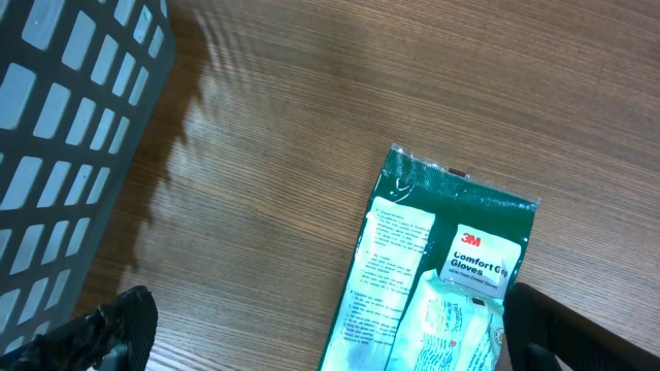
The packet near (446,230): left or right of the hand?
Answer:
right
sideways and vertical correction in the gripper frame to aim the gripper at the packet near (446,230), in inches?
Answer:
right: 3.7 inches; down: 3.1 inches
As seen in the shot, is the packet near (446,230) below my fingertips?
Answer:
no
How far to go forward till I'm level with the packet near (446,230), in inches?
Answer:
6.2 inches
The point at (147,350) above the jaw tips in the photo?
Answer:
no
